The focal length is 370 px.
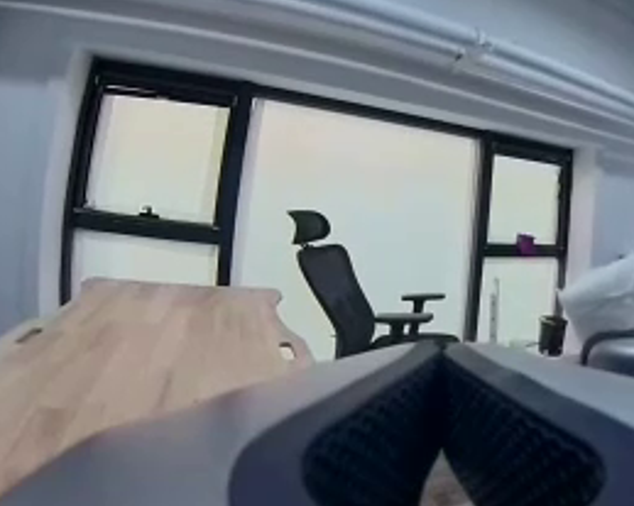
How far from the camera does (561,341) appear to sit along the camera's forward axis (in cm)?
251.1

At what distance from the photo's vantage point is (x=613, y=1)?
1.968 metres

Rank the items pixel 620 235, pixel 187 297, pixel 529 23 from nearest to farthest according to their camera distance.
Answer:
pixel 187 297 → pixel 529 23 → pixel 620 235

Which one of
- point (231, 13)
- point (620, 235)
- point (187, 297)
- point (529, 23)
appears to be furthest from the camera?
point (620, 235)

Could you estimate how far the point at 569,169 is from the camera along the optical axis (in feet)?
8.390

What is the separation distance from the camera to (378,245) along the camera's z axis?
2427 millimetres

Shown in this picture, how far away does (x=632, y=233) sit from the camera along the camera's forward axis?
8.050ft

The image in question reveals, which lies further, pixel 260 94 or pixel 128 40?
pixel 260 94

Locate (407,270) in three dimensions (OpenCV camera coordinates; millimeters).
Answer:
(603, 129, 2492)

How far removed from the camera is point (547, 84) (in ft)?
5.581

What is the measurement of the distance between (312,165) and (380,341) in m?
1.118

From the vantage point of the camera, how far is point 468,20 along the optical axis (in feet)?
5.977

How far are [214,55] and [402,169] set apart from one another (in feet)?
4.453

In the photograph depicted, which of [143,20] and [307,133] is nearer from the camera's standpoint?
[143,20]

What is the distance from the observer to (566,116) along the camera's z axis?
2138 mm

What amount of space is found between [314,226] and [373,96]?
0.822 m

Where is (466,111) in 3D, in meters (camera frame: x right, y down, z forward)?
(0.925, -0.899, 2.085)

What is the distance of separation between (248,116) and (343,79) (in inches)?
23.77

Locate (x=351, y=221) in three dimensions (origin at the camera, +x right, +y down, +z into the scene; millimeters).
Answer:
(212, -199, 2377)

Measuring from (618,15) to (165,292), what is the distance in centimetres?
382.5

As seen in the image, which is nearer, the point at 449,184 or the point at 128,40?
the point at 128,40

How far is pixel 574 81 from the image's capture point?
1.619 meters

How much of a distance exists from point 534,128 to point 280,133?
1773mm
